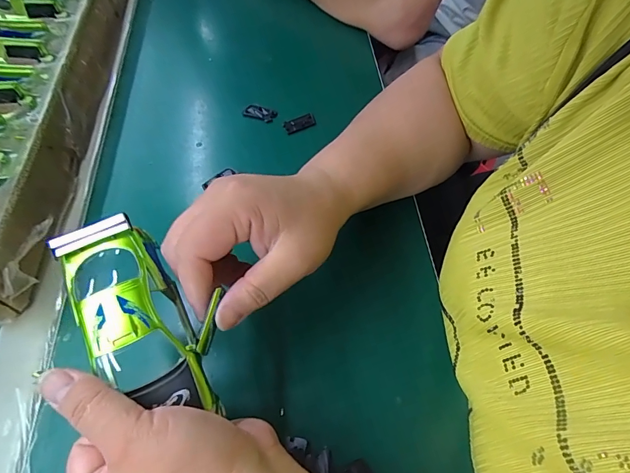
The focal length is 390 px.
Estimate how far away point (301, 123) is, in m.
0.41
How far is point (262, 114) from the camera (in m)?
0.42
